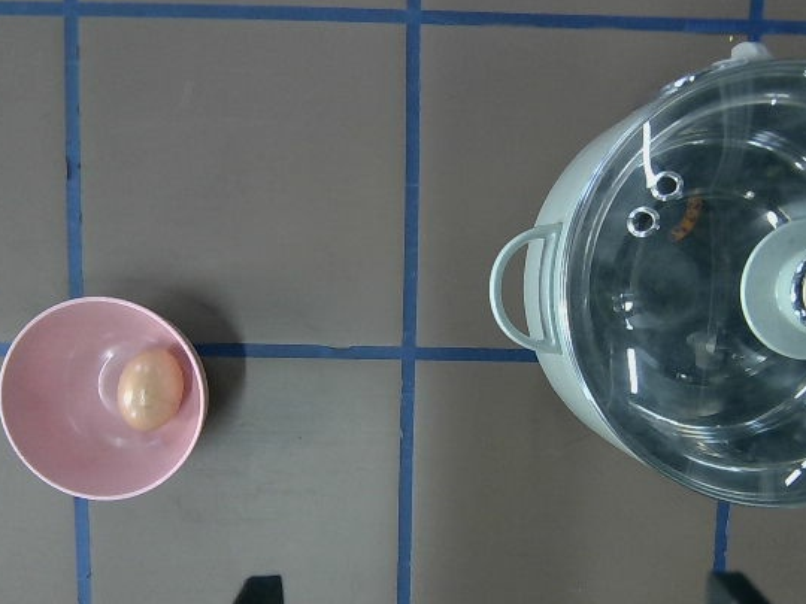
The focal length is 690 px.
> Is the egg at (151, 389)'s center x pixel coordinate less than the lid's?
yes
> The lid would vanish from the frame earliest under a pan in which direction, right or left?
left
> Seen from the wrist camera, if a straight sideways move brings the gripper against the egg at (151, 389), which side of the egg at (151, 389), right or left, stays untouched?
left
